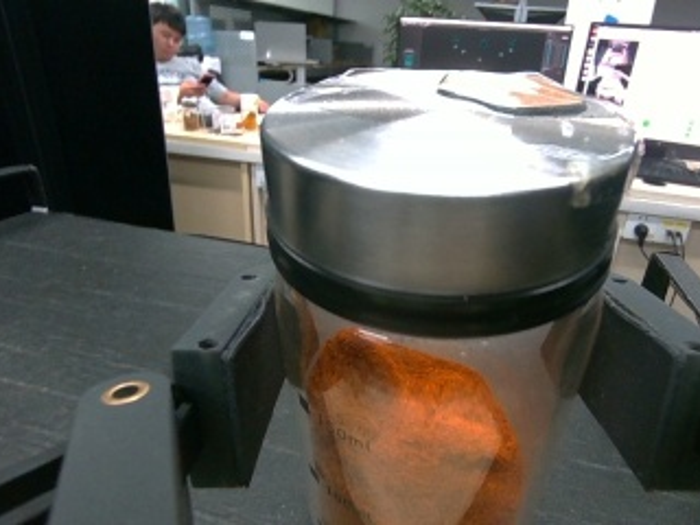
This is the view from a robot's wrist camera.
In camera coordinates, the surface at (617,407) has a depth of 79 mm.
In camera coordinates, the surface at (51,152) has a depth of 1294 mm.
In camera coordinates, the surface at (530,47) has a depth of 1685 mm.
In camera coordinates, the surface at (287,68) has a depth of 3733 mm.
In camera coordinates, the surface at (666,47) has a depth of 1484 mm.
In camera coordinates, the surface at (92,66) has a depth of 1255 mm.
